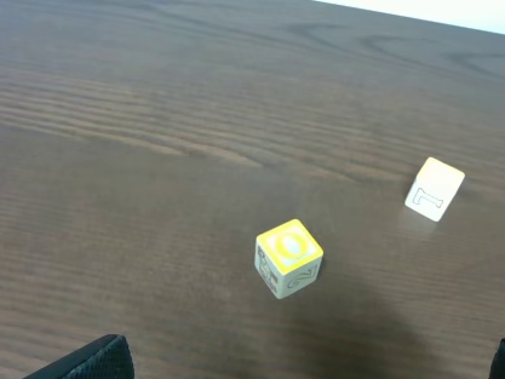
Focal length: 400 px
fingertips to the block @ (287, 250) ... 13.4 cm
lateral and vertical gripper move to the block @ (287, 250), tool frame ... left by 1.2 cm; down by 4.4 cm
